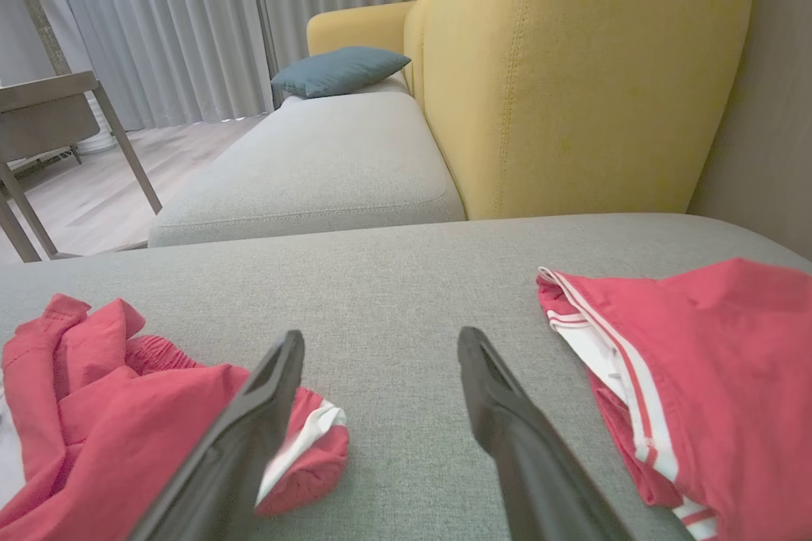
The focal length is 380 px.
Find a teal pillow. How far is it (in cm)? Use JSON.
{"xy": [328, 74], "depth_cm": 150.8}
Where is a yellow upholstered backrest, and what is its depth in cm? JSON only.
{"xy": [569, 88], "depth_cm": 45.5}
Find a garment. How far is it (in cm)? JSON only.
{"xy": [37, 487], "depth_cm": 14.0}
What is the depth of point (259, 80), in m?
3.350
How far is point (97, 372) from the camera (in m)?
0.203
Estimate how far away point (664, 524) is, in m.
0.172
